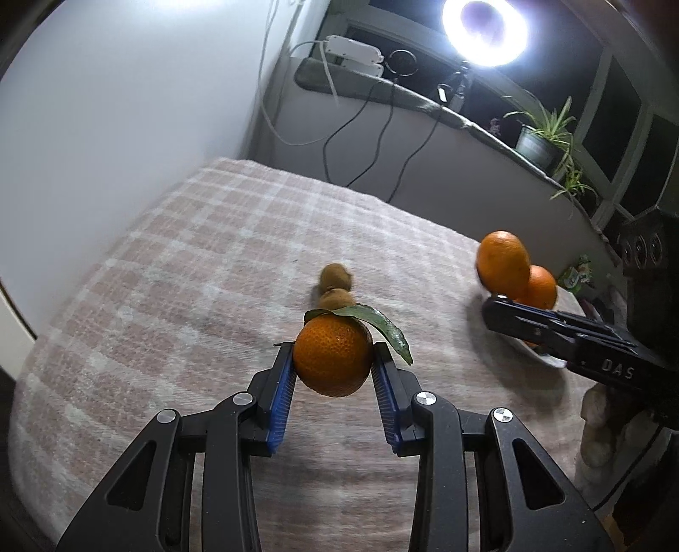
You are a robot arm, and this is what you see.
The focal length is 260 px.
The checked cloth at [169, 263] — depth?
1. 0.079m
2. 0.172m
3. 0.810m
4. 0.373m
2
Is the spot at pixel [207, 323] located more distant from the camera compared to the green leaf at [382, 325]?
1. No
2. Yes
2
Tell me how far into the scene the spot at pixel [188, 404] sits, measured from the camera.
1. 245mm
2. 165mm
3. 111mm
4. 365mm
3
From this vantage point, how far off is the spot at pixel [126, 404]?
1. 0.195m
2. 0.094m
2
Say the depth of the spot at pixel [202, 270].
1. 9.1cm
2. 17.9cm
2
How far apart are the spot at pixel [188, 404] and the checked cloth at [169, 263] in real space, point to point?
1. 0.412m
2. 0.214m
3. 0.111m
3
